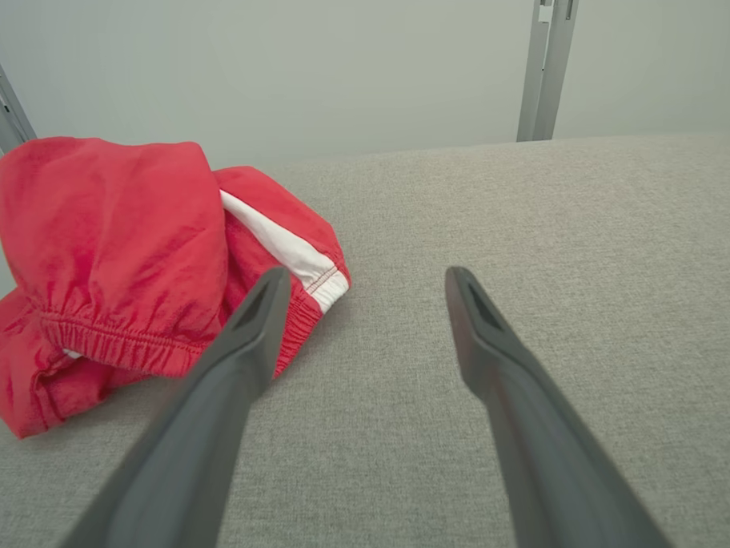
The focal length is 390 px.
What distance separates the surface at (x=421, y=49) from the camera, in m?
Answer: Along the camera's viewing axis, the surface at (x=421, y=49) is 0.68 m out.
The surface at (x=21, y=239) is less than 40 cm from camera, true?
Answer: Yes.
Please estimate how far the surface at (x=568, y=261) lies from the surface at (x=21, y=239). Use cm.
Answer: The straight-line distance between the surface at (x=568, y=261) and the surface at (x=21, y=239) is 33 cm.
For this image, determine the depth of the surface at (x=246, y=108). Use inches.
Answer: The surface at (x=246, y=108) appears at a camera distance of 29 in.
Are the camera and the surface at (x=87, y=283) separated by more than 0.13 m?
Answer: Yes.
